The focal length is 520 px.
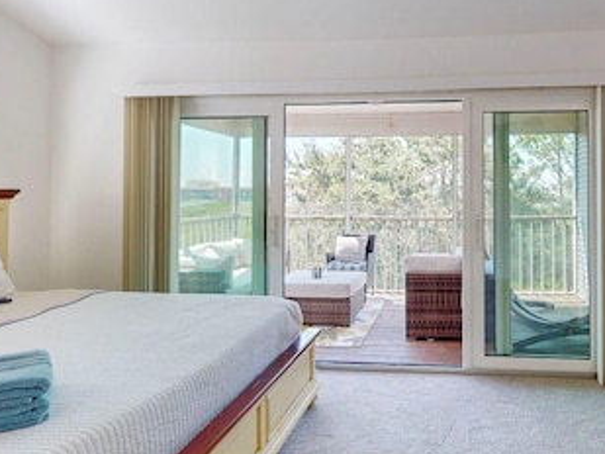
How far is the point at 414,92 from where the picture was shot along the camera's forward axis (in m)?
3.32

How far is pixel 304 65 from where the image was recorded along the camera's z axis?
3.59m

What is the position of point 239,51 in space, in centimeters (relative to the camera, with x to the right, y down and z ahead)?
(-41, -125, 373)

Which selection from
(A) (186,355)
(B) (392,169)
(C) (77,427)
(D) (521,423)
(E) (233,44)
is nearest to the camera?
(C) (77,427)

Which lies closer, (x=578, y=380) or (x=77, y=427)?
(x=77, y=427)

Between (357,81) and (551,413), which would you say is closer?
(551,413)

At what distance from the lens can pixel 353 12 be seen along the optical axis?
314 cm

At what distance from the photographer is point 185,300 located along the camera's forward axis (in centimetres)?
291

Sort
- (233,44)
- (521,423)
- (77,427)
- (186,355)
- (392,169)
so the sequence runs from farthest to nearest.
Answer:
1. (392,169)
2. (233,44)
3. (521,423)
4. (186,355)
5. (77,427)

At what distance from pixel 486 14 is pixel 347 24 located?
90cm

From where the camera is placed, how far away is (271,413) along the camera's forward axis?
2.45 meters

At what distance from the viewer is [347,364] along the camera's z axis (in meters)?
3.72

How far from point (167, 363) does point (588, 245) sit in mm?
2623

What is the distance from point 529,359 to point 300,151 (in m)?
4.49

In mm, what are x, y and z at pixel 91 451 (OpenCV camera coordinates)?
(-489, 537, 1446)

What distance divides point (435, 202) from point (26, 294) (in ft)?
14.9

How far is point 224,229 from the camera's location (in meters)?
3.98

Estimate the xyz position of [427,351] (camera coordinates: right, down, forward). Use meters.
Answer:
(1.00, 0.96, 3.98)

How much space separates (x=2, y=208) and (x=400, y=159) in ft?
14.6

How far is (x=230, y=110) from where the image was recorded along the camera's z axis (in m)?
3.83

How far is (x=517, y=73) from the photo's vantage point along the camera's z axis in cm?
313

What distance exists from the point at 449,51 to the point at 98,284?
3008mm

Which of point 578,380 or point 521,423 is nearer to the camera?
point 521,423
